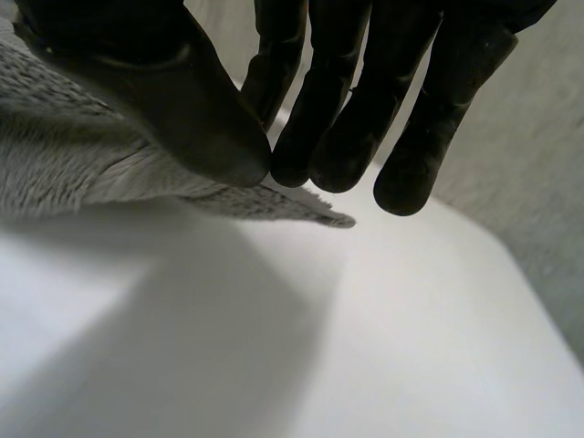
Q1. By how much does the camera's distance to the spot at pixel (213, 24) exceed its distance to the spot at pixel (539, 25)? No need to be exact. Tell me briefly.
A1. Around 4 inches, I think.

Q2. What distance separates the spot at pixel (575, 195) from the camera? No need to be exact. Tell me briefly.
A2. 22 inches from the camera.

Q3. What's the distance to the spot at pixel (525, 104) from the camera position? No need to be exact. Tell me briefly.
A3. It's roughly 21 inches from the lens.

Q4. What's the depth of the spot at pixel (224, 49) in this frame? No need to be exact. Tell me briefly.
A4. 24 inches.

